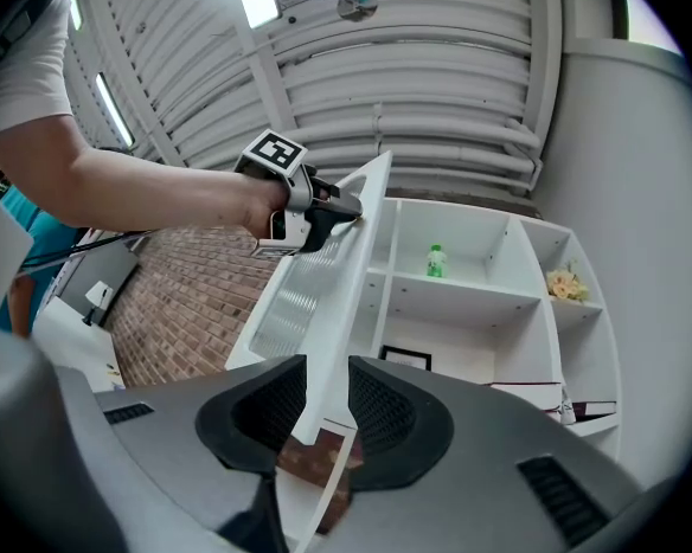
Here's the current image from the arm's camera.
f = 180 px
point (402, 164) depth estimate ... 1039 mm
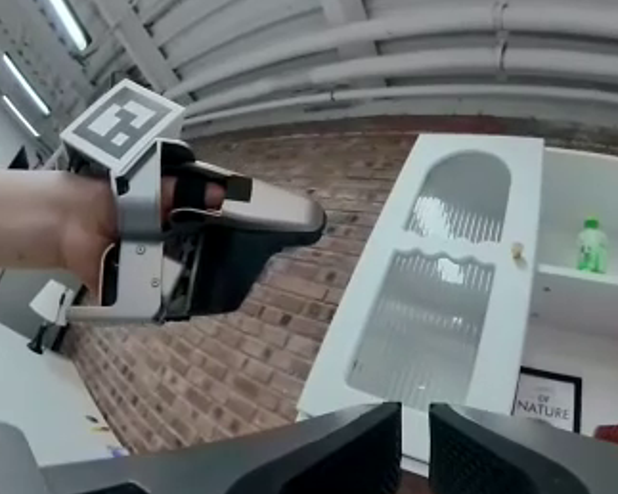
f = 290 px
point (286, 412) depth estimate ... 766 mm
